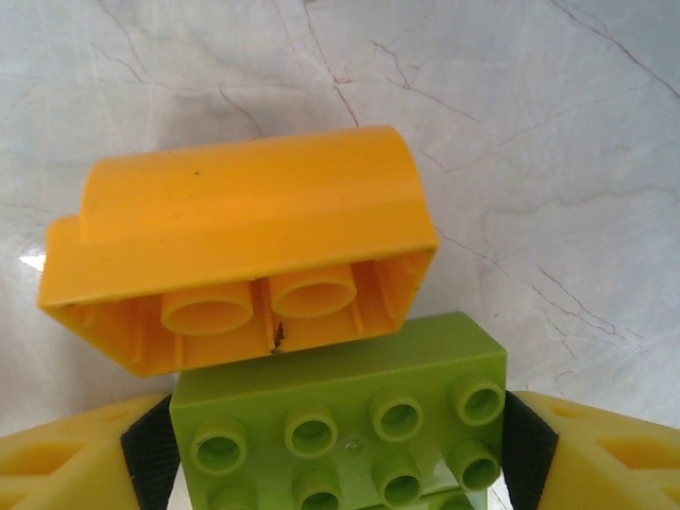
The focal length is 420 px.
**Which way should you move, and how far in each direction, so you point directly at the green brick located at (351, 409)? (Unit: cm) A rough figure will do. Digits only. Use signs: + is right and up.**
(+0, +1)

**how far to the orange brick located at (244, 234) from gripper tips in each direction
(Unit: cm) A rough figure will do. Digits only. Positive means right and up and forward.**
(-1, +5, -2)

